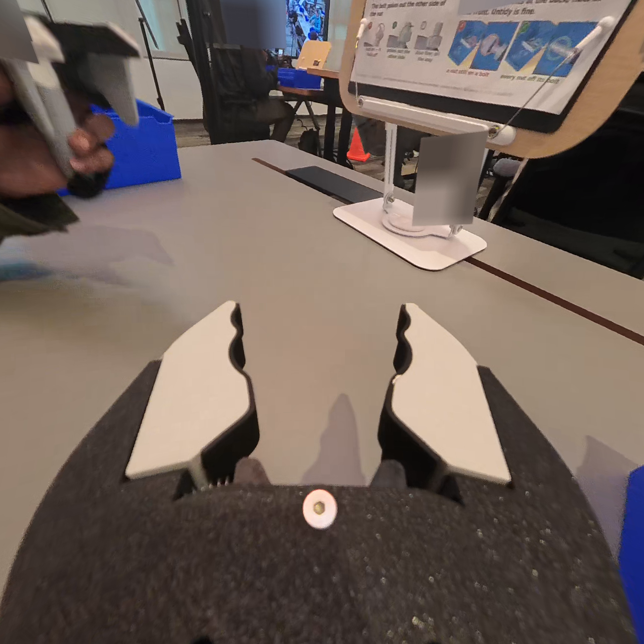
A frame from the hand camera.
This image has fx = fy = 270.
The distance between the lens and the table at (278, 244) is 15.3 inches.
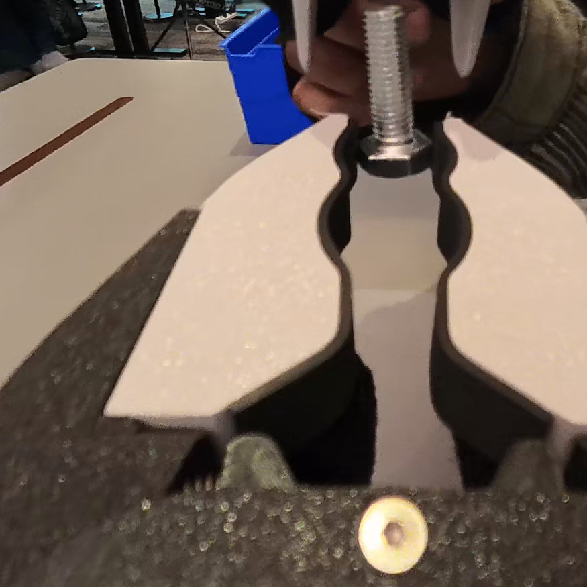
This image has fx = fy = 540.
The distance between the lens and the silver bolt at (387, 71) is 4.3 inches.
